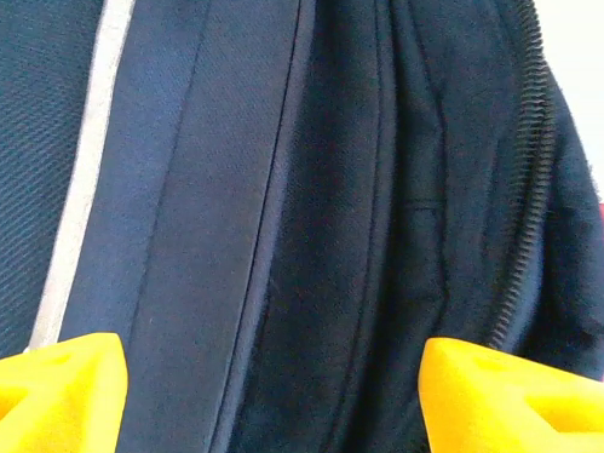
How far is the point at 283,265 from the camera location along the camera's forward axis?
134mm

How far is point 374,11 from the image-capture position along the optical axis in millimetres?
139

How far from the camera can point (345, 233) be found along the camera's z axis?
0.13m

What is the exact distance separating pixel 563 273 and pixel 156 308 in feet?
0.34

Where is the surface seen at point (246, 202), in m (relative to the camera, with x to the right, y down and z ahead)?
(-0.014, -0.006, 0.121)

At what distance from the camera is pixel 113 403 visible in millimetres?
88

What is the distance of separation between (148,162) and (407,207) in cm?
7.3

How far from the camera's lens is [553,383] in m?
0.08

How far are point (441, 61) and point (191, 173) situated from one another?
2.98 inches

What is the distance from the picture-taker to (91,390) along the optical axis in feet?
0.26

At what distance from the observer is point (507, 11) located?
0.12 meters

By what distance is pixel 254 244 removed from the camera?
0.12 m

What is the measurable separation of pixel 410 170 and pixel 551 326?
0.05m

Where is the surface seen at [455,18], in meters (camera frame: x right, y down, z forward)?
(0.041, -0.056, 0.128)

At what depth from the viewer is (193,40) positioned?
131mm

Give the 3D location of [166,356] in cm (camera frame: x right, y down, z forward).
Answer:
(-3.4, 3.3, 11.9)

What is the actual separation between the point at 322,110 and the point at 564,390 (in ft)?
0.31

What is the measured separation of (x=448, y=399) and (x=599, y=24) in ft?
0.67
